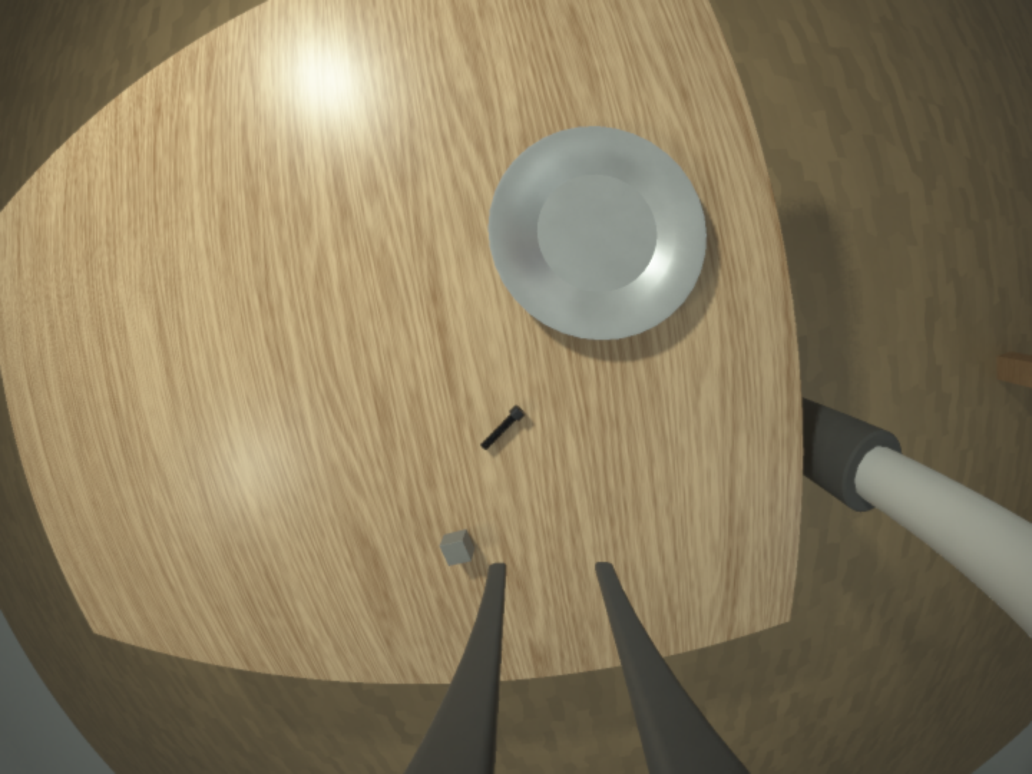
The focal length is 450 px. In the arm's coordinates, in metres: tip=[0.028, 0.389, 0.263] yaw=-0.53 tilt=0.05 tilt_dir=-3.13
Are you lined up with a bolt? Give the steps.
Bolt: pixel (503, 426)
Spot straight below the gripper: (544, 403)
Gap right in the picture: about -0.034 m
Gap up in the picture: about -0.017 m
Picture right, in the arm's axes = (cos(yaw), sin(yaw)) = (cos(-0.53), sin(-0.53)) = (0.863, -0.506)
Picture up, in the arm's axes = (-sin(yaw), cos(yaw)) = (0.506, 0.863)
Move = gap right * picture right + gap up * picture up = -0.034 * (0.863, -0.506) + (-0.017) * (0.506, 0.863) = (-0.038, 0.003) m
New position = tip + move = (0.028, 0.389) + (-0.038, 0.003) = (-0.010, 0.392) m
Length of the move = sqrt((-0.038)^2 + 0.003^2) = 0.038 m
Lined up (within 0.02 m)? 0.038 >= 0.02, so no
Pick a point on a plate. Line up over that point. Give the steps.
Plate: pixel (596, 232)
Spot straight below the gripper: (544, 403)
Gap right in the picture: about 0.042 m
Gap up in the picture: about 0.143 m
Picture right, in the arm's axes = (cos(yaw), sin(yaw)) = (cos(-0.53), sin(-0.53)) = (0.863, -0.506)
Picture up, in the arm's axes = (-sin(yaw), cos(yaw)) = (0.506, 0.863)
Move = gap right * picture right + gap up * picture up = 0.042 * (0.863, -0.506) + 0.143 * (0.506, 0.863) = (0.109, 0.102) m
New position = tip + move = (0.028, 0.389) + (0.109, 0.102) = (0.137, 0.491) m
Length of the move = sqrt(0.109^2 + 0.102^2) = 0.149 m
Lined up to begin with (within 0.02 m)? 0.149 >= 0.02, so no
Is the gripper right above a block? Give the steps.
Block: pixel (457, 548)
Spot straight below the gripper: (544, 403)
Gap right in the picture: about -0.074 m
Gap up in the picture: about -0.129 m
Picture right, in the arm's axes = (cos(yaw), sin(yaw)) = (cos(-0.53), sin(-0.53)) = (0.863, -0.506)
Picture up, in the arm's axes = (-sin(yaw), cos(yaw)) = (0.506, 0.863)
Move = gap right * picture right + gap up * picture up = -0.074 * (0.863, -0.506) + (-0.129) * (0.506, 0.863) = (-0.129, -0.074) m
New position = tip + move = (0.028, 0.389) + (-0.129, -0.074) = (-0.101, 0.315) m
Length of the move = sqrt((-0.129)^2 + (-0.074)^2) = 0.149 m
Lined up (within 0.02 m)? 0.149 >= 0.02, so no
